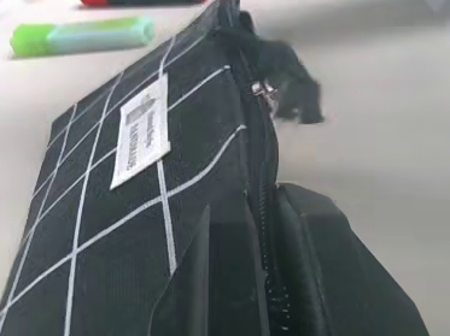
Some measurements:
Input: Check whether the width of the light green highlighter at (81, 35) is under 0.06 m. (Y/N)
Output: Y
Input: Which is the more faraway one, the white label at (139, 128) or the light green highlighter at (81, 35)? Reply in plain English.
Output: Given the white label at (139, 128) and the light green highlighter at (81, 35), the farther one from the lens is the light green highlighter.
